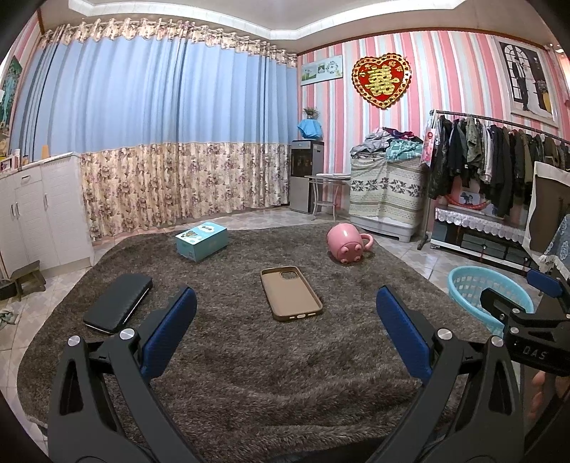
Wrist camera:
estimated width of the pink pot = 0.09 meters
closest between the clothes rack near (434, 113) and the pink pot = the pink pot
